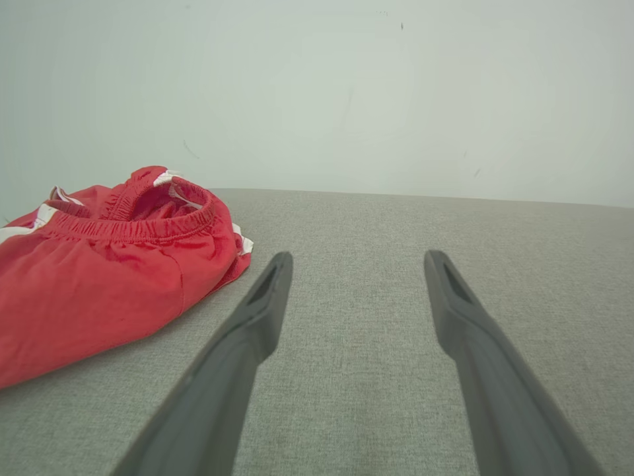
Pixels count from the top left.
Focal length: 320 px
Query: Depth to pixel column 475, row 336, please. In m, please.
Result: About 0.069 m.
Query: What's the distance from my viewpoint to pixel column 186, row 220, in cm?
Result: 27.7 cm.
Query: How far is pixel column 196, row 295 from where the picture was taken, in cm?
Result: Depth: 25.7 cm.
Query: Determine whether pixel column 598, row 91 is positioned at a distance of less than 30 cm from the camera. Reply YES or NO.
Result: NO
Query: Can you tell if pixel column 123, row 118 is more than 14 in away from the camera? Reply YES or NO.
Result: YES
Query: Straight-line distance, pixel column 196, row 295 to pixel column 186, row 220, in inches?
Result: 2.5 in
